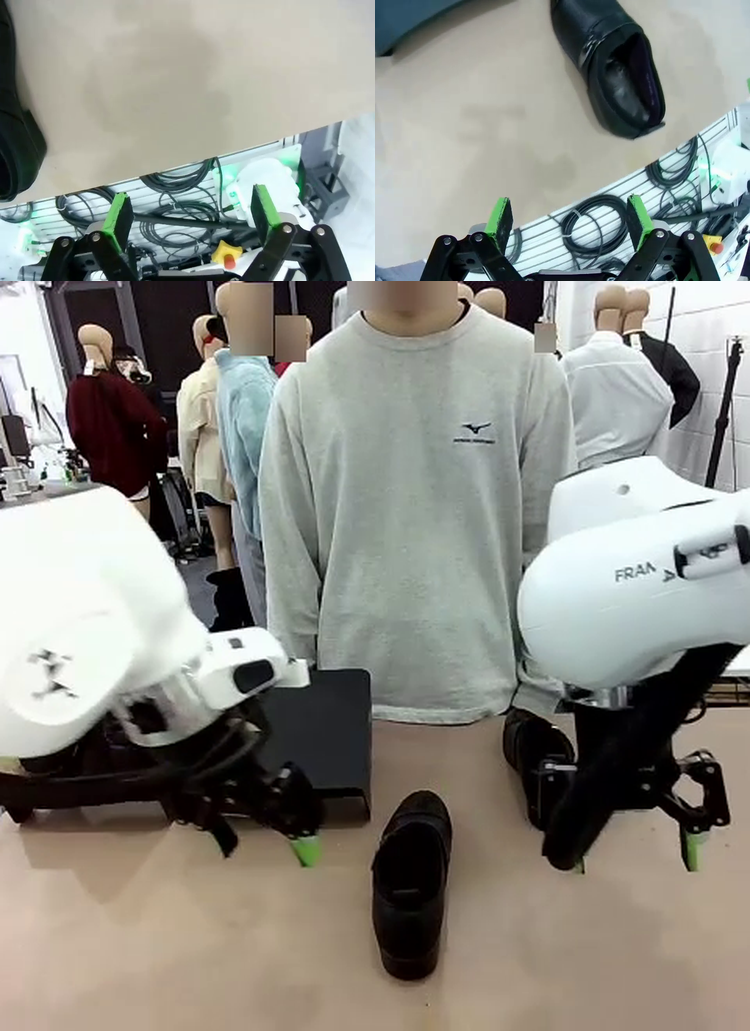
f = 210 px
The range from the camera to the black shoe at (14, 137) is 17.0 cm.
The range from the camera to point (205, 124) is 26.9 cm.
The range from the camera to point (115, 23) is 18.6 cm.
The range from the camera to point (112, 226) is 9.8 cm.
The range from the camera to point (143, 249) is 64.4 cm.
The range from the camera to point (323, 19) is 20.6 cm.
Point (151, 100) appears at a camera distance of 24.1 cm.
